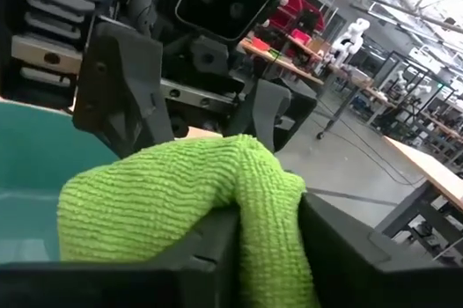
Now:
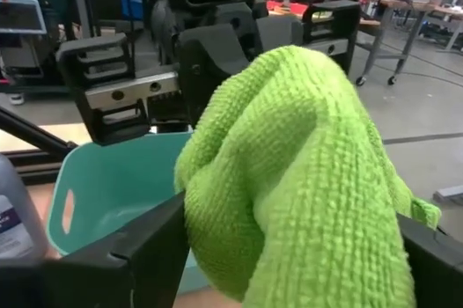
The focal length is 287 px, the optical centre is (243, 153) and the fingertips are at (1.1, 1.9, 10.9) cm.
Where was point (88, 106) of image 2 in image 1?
[9, 53]
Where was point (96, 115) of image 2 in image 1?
[14, 63]
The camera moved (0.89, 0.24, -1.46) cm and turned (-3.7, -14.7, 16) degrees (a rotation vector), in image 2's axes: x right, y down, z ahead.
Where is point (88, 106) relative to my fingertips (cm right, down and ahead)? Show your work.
In image 1: (9, 53)
Lens distortion: small
With the camera's turn undone = (9, 53) rotated by (3.7, 14.7, -16) degrees = (92, 100)
Parallax in y = 100 - 106 = -6 px, too small to triangulate
Depth: about 15.1 cm
Right of the camera = (x - centre x) * depth / focal length = (88 - 243) * 15.1 / 287 = -8.2 cm
Down from the camera = (y - centre y) * depth / focal length = (106 - 153) * 15.1 / 287 = -2.5 cm
Offset = (right, down, depth) - fingertips = (-8.2, -2.5, 15.1) - (1.1, 1.9, 10.9) = (-9.3, -4.4, 4.2) cm
Would closing now pinch that exact spot? no
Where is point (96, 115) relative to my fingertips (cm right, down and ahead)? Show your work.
In image 1: (14, 63)
Lens distortion: small
With the camera's turn undone = (14, 63) rotated by (3.7, 14.7, -16) degrees = (98, 107)
Parallax in y = 107 - 115 = -8 px, too small to triangulate
Depth: about 15.6 cm
Right of the camera = (x - centre x) * depth / focal length = (96 - 243) * 15.6 / 287 = -8.0 cm
Down from the camera = (y - centre y) * depth / focal length = (115 - 153) * 15.6 / 287 = -2.1 cm
Offset = (right, down, depth) - fingertips = (-8.0, -2.1, 15.6) - (1.1, 1.9, 10.9) = (-9.1, -4.0, 4.7) cm
Would closing now pinch that exact spot? no
